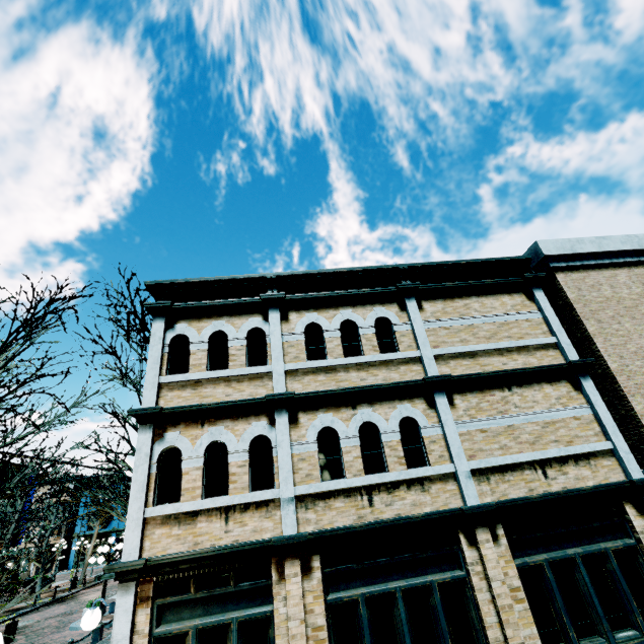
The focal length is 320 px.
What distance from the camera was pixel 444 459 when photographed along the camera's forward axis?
7455 millimetres

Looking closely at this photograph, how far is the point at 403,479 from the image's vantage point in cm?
720

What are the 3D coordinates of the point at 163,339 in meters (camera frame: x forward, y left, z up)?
(8.36, 4.09, -0.45)

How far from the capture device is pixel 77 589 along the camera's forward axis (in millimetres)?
26834

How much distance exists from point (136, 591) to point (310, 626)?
3253 mm

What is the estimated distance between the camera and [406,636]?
6.04m

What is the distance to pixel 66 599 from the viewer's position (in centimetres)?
2410

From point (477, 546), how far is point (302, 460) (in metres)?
3.95

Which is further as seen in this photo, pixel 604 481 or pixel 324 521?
pixel 604 481

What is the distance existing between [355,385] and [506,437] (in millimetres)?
3785

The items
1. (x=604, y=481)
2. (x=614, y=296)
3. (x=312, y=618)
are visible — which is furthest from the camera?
(x=614, y=296)

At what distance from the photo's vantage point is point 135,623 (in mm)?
5783

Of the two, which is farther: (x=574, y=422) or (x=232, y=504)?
(x=574, y=422)

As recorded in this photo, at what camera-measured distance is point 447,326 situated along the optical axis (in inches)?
361

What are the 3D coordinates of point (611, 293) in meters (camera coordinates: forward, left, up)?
(10.20, -9.05, 0.88)

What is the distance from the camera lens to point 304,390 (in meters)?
8.02

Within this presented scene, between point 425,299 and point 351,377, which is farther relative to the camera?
point 425,299

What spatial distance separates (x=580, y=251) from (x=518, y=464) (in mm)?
7540

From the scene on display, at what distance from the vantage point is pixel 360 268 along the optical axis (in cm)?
947

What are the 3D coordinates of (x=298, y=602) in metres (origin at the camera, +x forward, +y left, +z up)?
(5.94, 0.43, -5.15)

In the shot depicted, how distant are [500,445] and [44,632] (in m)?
24.1

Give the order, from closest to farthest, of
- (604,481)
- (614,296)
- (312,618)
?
(312,618) < (604,481) < (614,296)

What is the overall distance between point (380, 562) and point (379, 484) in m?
1.41
